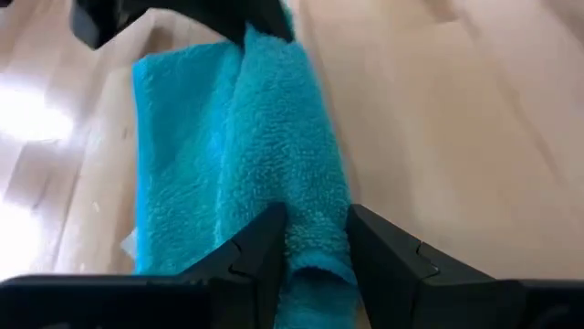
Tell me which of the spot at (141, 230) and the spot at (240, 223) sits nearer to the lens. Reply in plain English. The spot at (240, 223), by the look of it.
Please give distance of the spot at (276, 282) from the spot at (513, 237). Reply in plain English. Best guess: 8.7 centimetres.
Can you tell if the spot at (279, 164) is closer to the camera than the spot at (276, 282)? Nope
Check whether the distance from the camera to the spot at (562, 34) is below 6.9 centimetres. Nope
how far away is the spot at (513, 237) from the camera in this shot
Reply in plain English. That's 10.6 centimetres.
